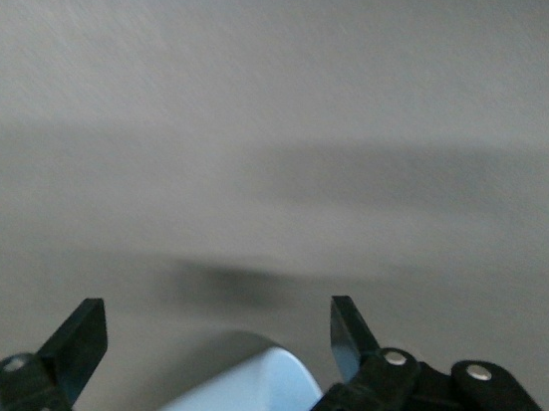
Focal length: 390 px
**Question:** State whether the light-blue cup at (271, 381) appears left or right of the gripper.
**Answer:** Right.

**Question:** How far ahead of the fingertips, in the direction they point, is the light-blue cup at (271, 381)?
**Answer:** 1.5 inches.

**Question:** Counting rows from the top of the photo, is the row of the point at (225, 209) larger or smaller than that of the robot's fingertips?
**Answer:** Smaller.

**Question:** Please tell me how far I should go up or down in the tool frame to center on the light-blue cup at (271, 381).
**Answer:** Down: 2.0 inches.

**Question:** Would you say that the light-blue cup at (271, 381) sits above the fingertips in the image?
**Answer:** No.

